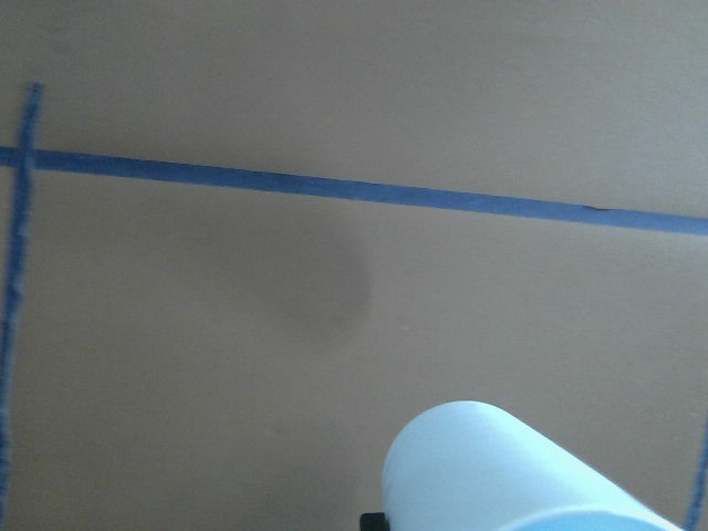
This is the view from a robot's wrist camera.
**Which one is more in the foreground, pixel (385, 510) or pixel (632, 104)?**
pixel (385, 510)

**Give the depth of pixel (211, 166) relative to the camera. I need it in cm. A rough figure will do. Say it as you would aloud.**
twenty-seven centimetres

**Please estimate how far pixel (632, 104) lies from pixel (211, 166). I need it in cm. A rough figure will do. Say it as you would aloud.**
twenty-three centimetres

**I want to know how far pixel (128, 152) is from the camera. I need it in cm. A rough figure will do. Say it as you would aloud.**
twenty-seven centimetres

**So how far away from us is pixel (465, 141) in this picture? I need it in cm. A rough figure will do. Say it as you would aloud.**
twenty-eight centimetres

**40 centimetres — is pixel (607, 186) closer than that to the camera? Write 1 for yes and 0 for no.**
1

